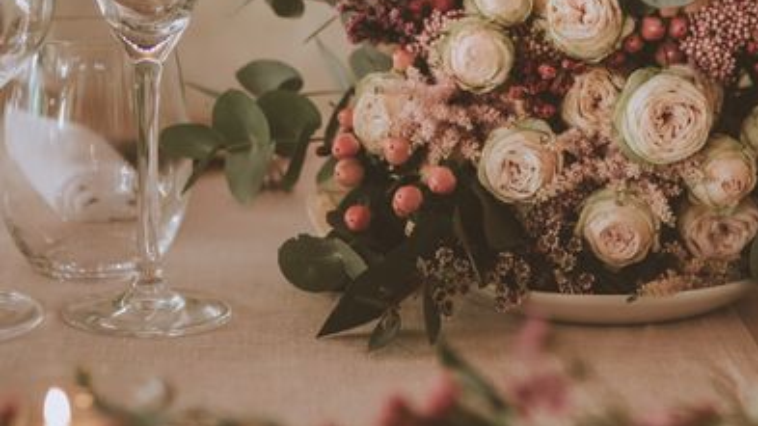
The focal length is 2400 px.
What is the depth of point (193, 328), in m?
0.940
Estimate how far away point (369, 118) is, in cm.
96.0
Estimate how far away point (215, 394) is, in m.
0.876
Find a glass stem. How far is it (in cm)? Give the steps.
Location: (147, 174)
Edges: (147, 58), (147, 292)
Apparent size = 292 - 58 = 234 px
Physical size ≈ 9.3 cm
Distance = focal length × physical size / apparent size = 2400 × 9.3 / 234 = 95.4 cm
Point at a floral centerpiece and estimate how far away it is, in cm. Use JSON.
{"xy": [596, 83], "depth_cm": 95.7}
